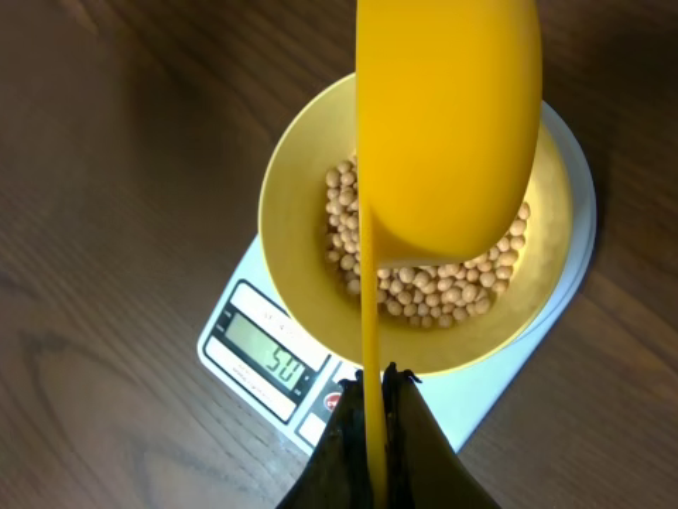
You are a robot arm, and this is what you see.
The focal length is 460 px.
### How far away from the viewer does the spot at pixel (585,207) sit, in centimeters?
about 19.1 cm

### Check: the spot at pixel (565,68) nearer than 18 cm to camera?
no

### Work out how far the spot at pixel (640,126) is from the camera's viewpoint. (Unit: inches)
about 8.5 in

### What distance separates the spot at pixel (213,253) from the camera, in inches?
about 11.5 in

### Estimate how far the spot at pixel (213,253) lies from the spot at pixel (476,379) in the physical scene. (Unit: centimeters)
about 17.4 cm

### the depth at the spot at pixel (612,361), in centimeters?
about 21.9 cm

